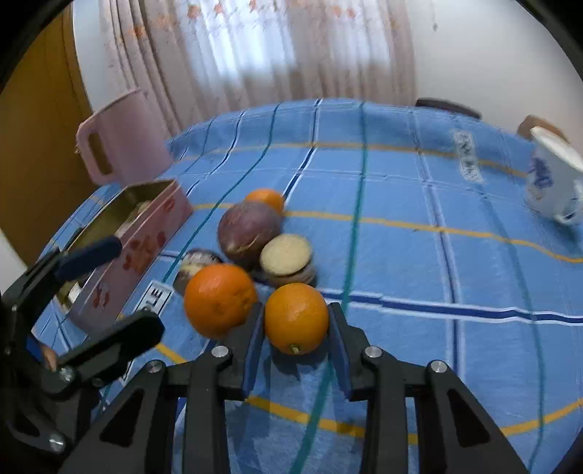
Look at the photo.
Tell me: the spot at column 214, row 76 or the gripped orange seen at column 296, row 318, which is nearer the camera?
The gripped orange seen at column 296, row 318
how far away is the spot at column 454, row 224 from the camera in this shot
16.3 cm
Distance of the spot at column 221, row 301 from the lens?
11.1 cm
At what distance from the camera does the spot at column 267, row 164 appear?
30.0 cm
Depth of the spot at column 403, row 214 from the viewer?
18.3 cm
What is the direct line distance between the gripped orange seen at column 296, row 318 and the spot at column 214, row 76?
116.4 cm
